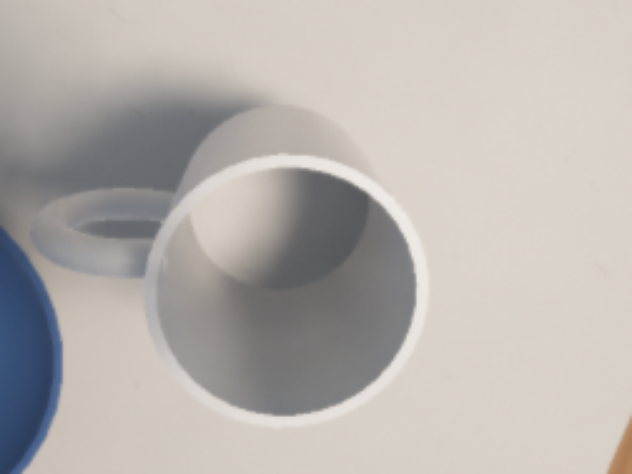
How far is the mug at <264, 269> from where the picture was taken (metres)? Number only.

0.322

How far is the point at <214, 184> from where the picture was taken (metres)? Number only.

0.211

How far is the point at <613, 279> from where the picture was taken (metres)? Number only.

0.336

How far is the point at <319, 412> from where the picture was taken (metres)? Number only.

0.228

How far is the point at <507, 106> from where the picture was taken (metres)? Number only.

0.316

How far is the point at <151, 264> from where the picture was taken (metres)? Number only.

0.215

